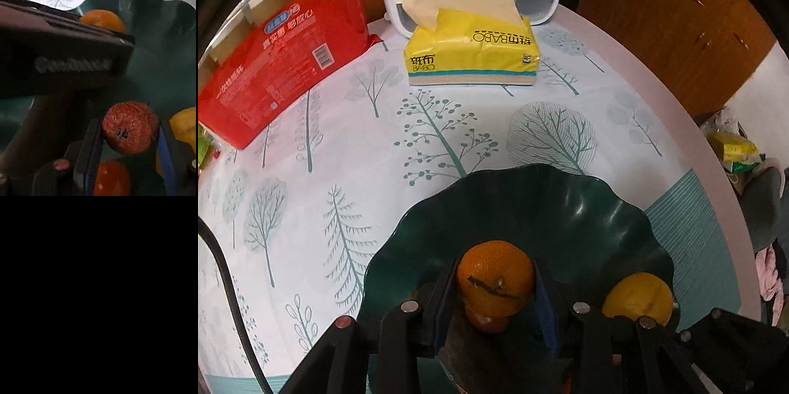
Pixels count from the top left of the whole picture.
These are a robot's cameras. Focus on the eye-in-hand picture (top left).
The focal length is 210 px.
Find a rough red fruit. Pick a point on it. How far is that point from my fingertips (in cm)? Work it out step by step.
Where the fingertips would meet: pixel (130, 127), depth ≈ 12.9 cm
Rough red fruit: pixel (130, 126), depth ≈ 10.5 cm
Ahead = object depth - fingertip depth = 10.5 - 12.9 = -2.4 cm
Right of the fingertips ≈ 0.0 cm
Down from the fingertips ≈ -0.7 cm
Straight-line distance = √(ahead² + right² + down²) = √((-2.4)² + 0.0² + (-0.7)²) = 2.5 cm
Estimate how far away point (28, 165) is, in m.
0.128
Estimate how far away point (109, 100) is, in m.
0.171
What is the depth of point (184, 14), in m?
0.182
